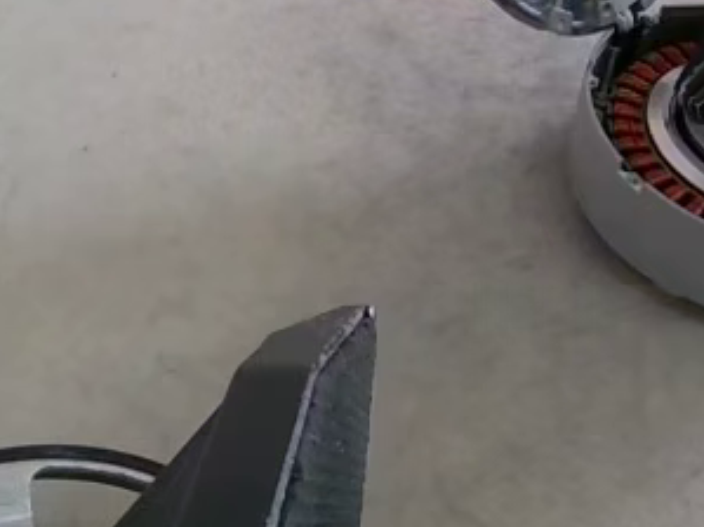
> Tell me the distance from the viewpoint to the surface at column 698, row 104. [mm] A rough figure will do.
214 mm
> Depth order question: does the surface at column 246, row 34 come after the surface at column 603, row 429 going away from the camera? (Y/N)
Y
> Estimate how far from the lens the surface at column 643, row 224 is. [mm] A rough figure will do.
205 mm
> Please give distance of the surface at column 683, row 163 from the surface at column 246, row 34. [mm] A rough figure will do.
133 mm
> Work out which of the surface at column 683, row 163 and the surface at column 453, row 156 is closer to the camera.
the surface at column 683, row 163
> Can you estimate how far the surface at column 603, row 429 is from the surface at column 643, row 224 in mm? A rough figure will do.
48 mm
